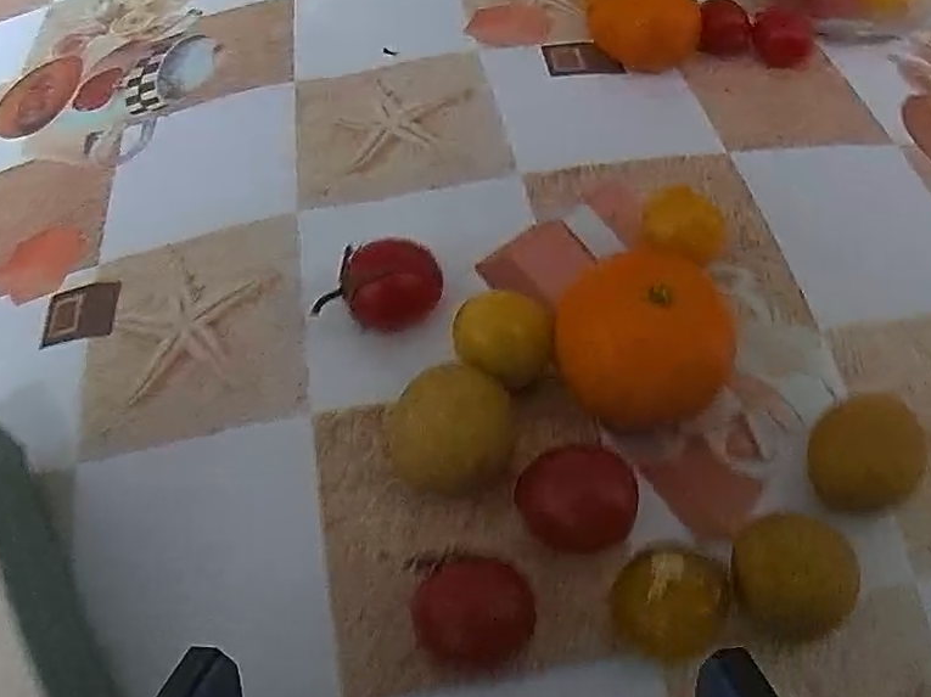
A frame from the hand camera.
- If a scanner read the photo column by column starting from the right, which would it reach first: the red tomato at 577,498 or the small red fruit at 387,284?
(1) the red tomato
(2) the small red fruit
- (1)
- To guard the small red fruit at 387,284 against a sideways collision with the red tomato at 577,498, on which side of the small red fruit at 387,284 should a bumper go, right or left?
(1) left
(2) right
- (2)
